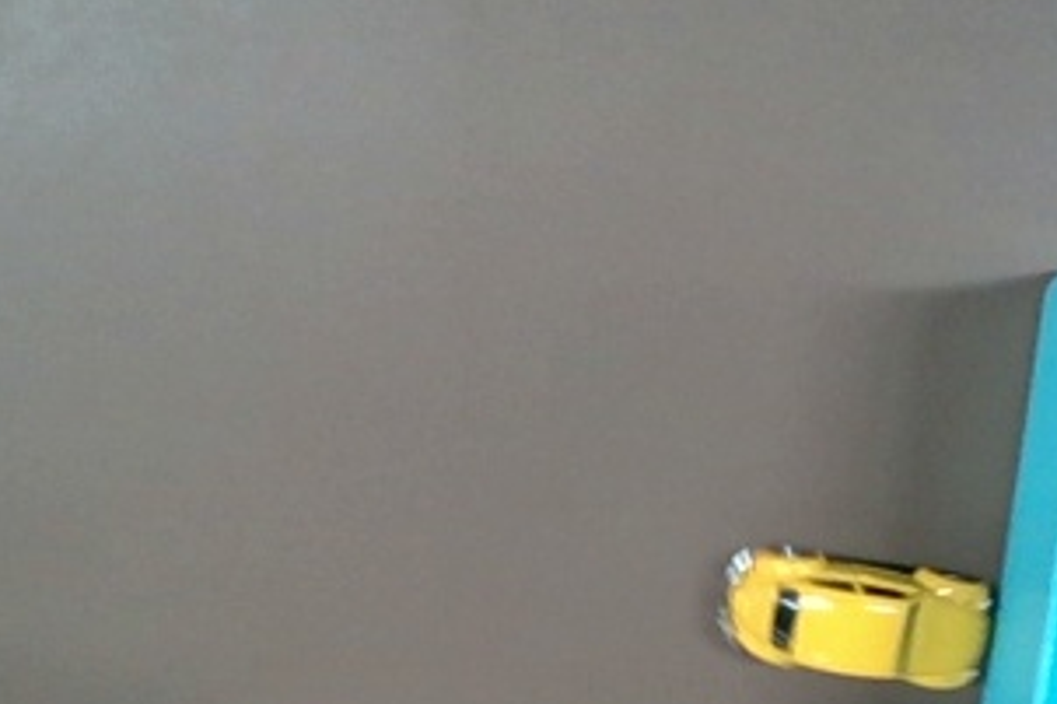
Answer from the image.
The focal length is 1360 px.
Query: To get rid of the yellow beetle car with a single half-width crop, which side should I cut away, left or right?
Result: right
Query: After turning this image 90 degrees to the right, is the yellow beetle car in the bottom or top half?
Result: bottom
